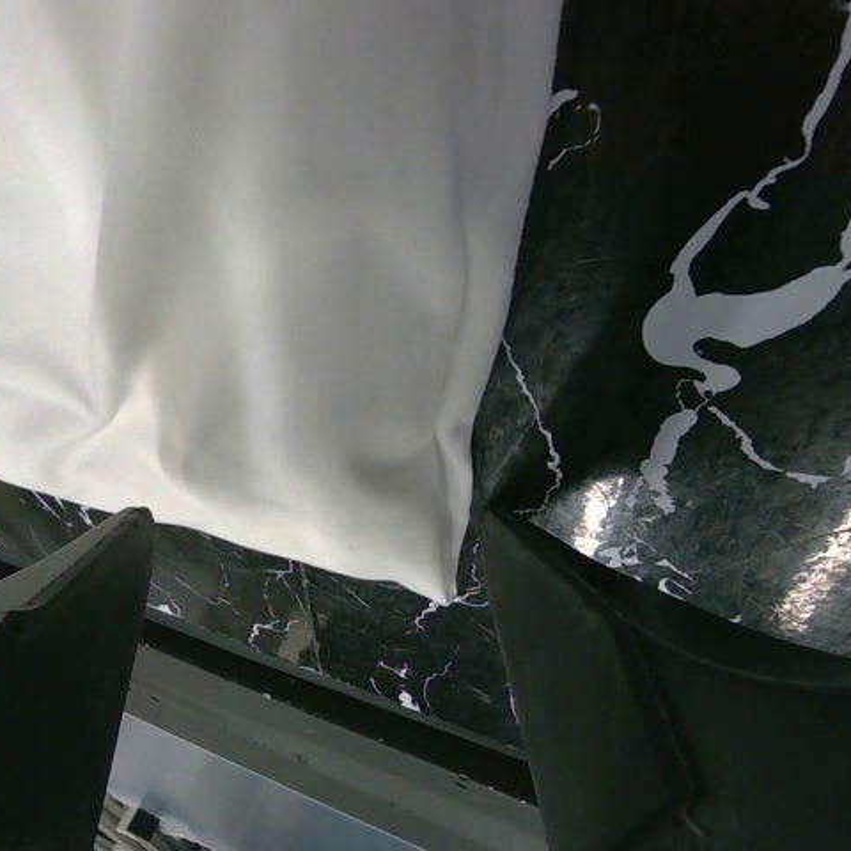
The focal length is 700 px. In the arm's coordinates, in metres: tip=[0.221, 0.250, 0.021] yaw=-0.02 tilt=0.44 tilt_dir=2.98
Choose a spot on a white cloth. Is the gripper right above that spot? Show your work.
White cloth: at (165, 256)
Where the gripper would land: (316, 523)
Error right in the image: about -0.023 m
Error up in the image: about 0.063 m
Image right, in the arm's axes = (cos(yaw), sin(yaw)) = (cos(-0.02), sin(-0.02)) = (1.000, -0.020)
Image up, in the arm's axes = (-sin(yaw), cos(yaw)) = (0.020, 1.000)
Move = error right * image right + error up * image up = -0.023 * (1.000, -0.020) + 0.063 * (0.020, 1.000) = (-0.022, 0.063) m
Target = tip + move = (0.221, 0.250) + (-0.022, 0.063) = (0.199, 0.313) m
Distance to move = sqrt((-0.022)^2 + 0.063^2) = 0.067 m
Lined up (within 0.02 m)? 0.067 >= 0.02, so no
